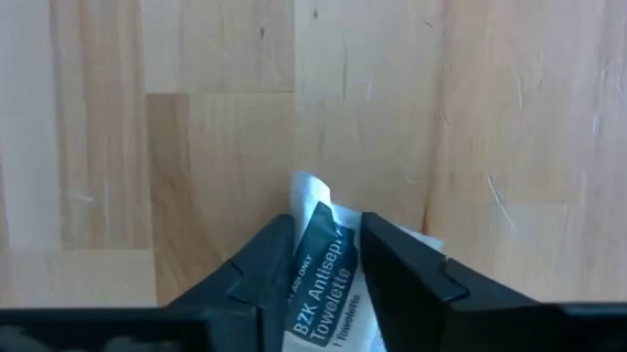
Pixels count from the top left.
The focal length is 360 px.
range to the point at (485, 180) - 0.094 m
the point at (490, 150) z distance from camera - 0.093 m
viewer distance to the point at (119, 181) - 0.086 m
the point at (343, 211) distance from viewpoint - 0.092 m
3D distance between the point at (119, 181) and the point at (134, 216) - 0.009 m
